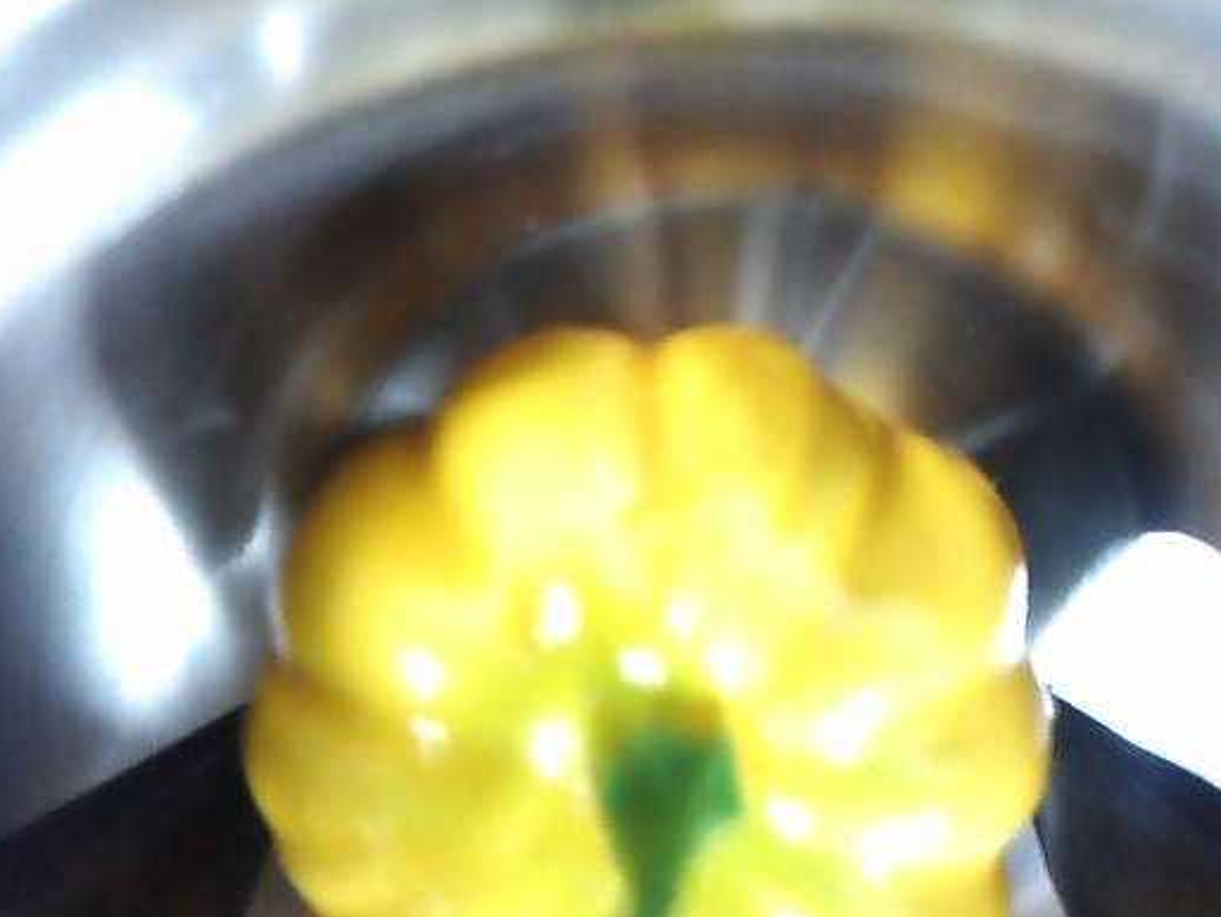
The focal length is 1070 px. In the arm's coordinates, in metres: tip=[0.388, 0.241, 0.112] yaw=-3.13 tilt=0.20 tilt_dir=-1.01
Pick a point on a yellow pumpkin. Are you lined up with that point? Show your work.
Yellow pumpkin: pixel (659, 616)
Going straight down, the gripper lands at: (661, 726)
Offset right in the picture ≈ 0.002 m
Offset up in the picture ≈ 0.025 m
Picture right, in the arm's axes = (cos(yaw), sin(yaw)) = (cos(-3.13), sin(-3.13)) = (-1.000, -0.012)
Picture up, in the arm's axes = (-sin(yaw), cos(yaw)) = (0.012, -1.000)
Move = offset right × picture right + offset up × picture up = 0.002 × (-1.000, -0.012) + 0.025 × (0.012, -1.000) = (-0.002, -0.025) m
Goal = tip + move = (0.388, 0.241) + (-0.002, -0.025) = (0.386, 0.216) m
Length of the move = √((-0.002)² + (-0.025)²) = 0.025 m
Lined up (within 0.02 m)? 0.025 ≥ 0.02, so no
